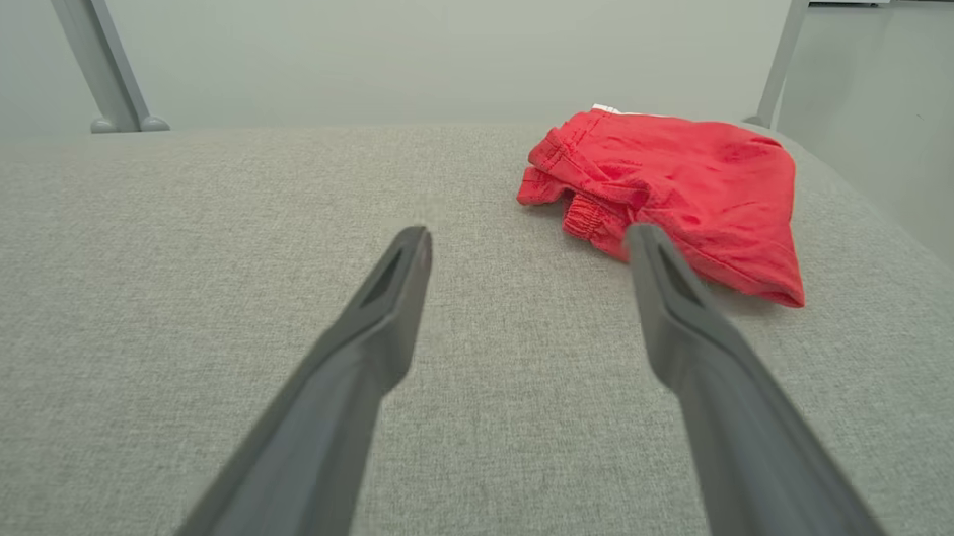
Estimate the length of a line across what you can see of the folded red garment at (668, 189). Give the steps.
Physical size ≈ 14.4 cm
Endpoints: (530, 152), (790, 223)
Size in the image = sqrt((790 - 530)^2 + (223 - 152)^2) = 270 px
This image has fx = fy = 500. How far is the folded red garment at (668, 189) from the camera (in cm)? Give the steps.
Depth = focal length * physical size / size in the image = 500 * 14.4 / 270 = 26.7 cm
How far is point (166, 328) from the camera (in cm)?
22.8
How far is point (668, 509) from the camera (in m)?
0.184
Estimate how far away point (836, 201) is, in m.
0.340
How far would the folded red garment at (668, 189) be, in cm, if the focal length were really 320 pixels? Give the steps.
Depth = focal length * physical size / size in the image = 320 * 14.4 / 270 = 17.1 cm
